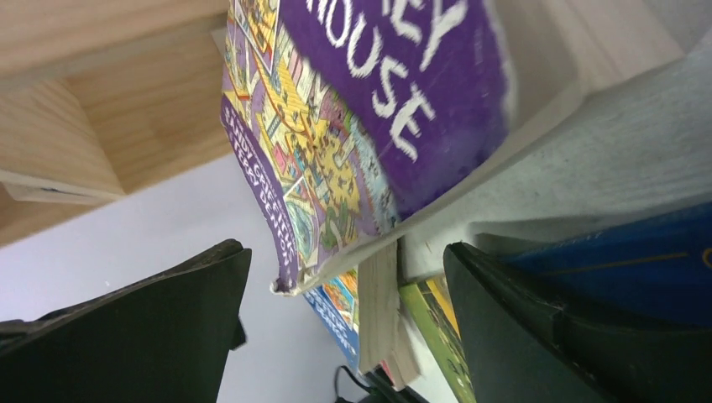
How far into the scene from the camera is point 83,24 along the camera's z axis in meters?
0.162

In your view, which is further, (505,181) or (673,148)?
(505,181)

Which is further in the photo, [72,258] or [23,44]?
[72,258]

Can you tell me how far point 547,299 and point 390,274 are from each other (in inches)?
5.70

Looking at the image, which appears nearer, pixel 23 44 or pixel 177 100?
pixel 23 44

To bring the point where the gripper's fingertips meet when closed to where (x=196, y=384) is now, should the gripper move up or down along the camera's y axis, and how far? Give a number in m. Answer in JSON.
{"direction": "down", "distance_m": 0.033}

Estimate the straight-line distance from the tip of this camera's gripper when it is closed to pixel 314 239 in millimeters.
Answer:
15

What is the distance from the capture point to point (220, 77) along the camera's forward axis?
1.800ft

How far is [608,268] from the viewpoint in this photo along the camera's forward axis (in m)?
0.093

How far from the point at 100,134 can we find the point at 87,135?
0.127 feet

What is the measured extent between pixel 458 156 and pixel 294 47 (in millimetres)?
80

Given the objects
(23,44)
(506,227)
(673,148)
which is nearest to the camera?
(673,148)

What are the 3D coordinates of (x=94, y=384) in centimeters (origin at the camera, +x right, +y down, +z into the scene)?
(-4.4, 3.1, 6.2)

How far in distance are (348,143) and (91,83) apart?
532mm

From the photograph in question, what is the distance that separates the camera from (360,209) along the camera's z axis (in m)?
0.114

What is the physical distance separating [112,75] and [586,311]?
593 millimetres

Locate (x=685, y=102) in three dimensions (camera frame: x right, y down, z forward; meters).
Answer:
(0.060, -0.018, 0.065)

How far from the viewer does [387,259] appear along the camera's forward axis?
0.709 ft

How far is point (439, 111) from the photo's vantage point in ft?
0.232

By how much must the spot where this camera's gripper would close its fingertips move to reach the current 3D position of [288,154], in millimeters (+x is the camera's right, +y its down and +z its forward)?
(-26, -39, 13)

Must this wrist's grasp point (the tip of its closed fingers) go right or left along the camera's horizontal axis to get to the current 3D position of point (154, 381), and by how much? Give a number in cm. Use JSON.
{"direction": "left", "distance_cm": 4.1}

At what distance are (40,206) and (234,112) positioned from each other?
43.5 centimetres

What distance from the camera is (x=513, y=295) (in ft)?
0.295

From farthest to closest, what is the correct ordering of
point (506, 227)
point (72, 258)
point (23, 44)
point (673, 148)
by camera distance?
1. point (72, 258)
2. point (23, 44)
3. point (506, 227)
4. point (673, 148)

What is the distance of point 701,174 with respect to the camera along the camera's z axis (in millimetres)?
68

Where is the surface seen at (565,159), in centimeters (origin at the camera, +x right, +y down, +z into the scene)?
(5.5, -1.1, 9.3)

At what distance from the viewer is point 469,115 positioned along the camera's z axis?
64 millimetres
